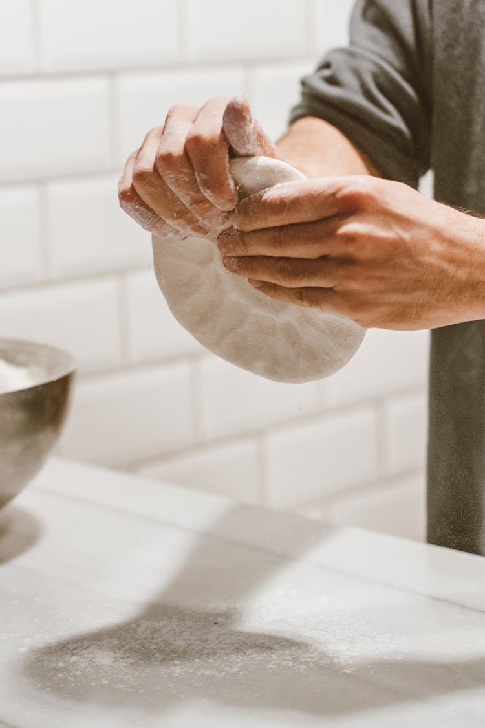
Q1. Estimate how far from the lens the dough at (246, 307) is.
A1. The depth is 112 centimeters.

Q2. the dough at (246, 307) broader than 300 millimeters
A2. no

